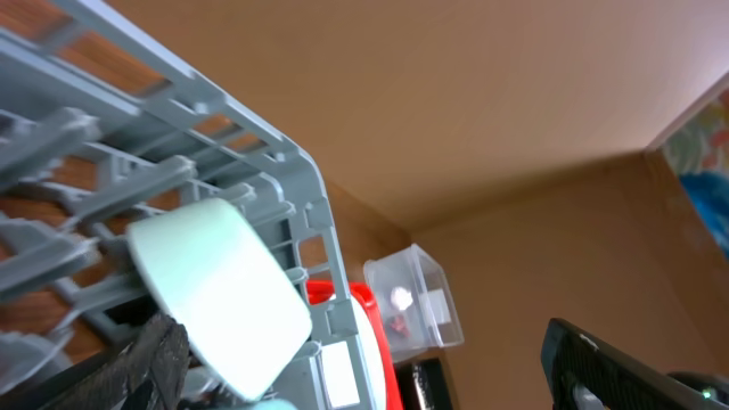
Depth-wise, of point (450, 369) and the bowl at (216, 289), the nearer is the bowl at (216, 289).
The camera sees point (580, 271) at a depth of 1041 mm.
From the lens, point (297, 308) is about 191 mm away.
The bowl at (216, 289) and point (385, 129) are 441 mm apart.
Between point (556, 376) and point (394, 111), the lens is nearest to point (556, 376).
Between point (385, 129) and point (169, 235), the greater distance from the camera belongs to point (385, 129).
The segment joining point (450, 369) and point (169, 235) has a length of 1141 mm.
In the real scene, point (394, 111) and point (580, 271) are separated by 834 mm, point to point.
